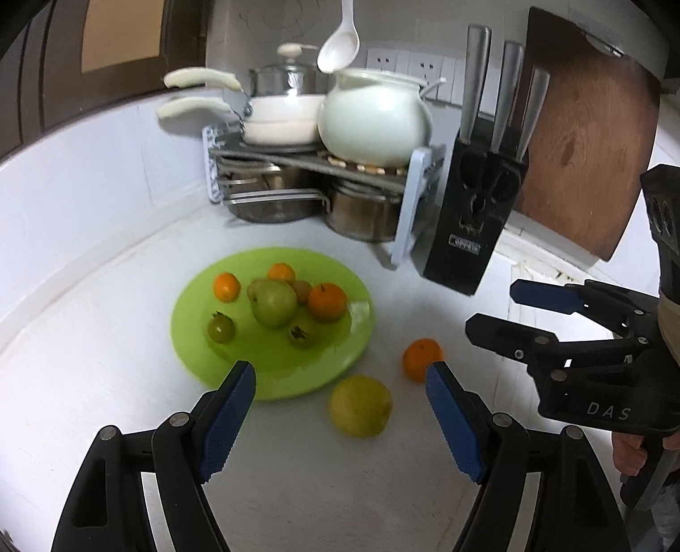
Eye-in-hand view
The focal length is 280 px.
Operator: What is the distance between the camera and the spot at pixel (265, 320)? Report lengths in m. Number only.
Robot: 0.260
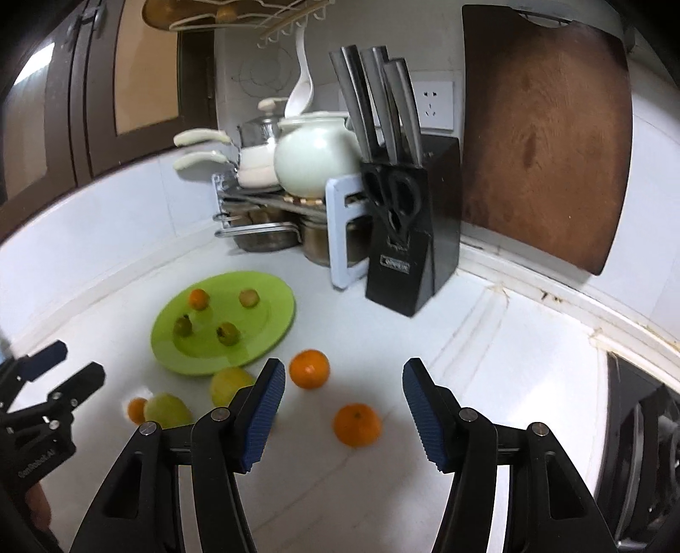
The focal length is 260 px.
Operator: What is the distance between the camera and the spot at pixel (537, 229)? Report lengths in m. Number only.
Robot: 0.300
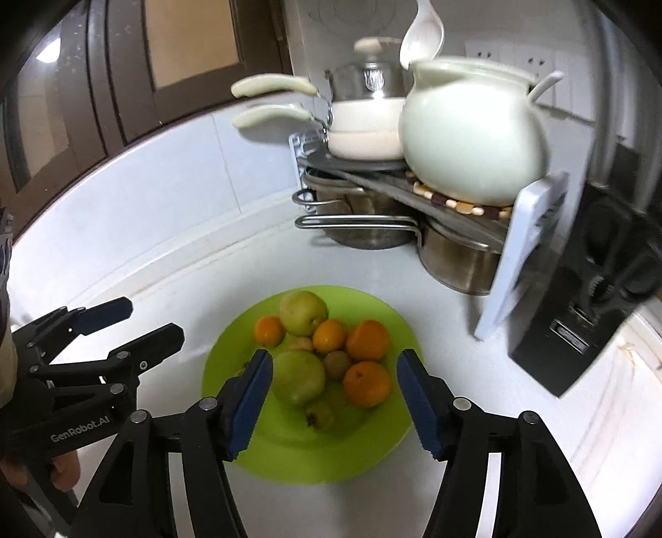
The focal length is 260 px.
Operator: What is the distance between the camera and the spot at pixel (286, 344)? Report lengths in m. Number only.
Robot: 0.269
